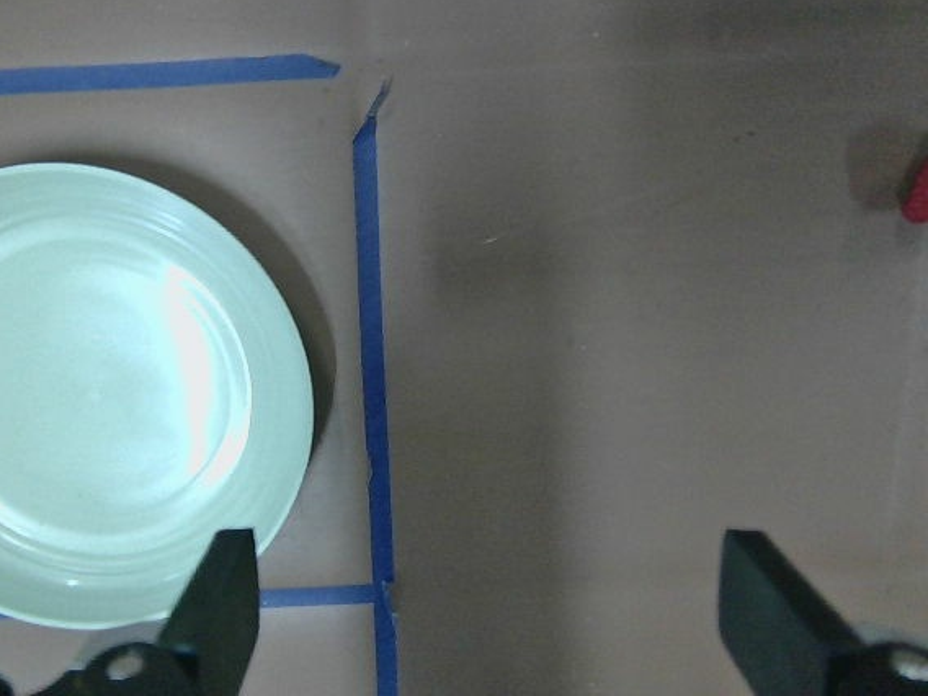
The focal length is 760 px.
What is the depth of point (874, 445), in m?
0.350
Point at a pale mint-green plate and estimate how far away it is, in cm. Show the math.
Location: (98, 381)
Edge pixels: (97, 169), (97, 626)
Apparent span = 626 - 169 = 457 px
Actual span ~ 20.1 cm
Depth = focal length * actual span / apparent span = 760 * 20.1 / 457 = 33.4 cm
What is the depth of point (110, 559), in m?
0.347
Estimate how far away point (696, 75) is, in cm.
31.2
